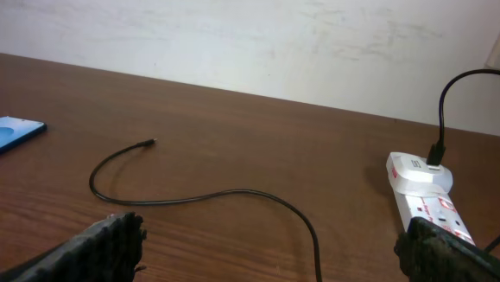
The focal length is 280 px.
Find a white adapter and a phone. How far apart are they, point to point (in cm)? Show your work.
White adapter: pixel (420, 182), depth ≈ 33.8 cm
Phone: pixel (18, 129), depth ≈ 41.0 cm
Difference across the image ≈ 55.9 cm
Depth difference = 41.0 - 33.8 = 7.2 cm
Distance = sqrt(difference across the image^2 + depth difference^2) = sqrt(55.9^2 + 7.2^2) = 56.4 cm
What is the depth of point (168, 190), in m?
0.342
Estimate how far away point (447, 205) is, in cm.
33.6
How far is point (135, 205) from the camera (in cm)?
31.6
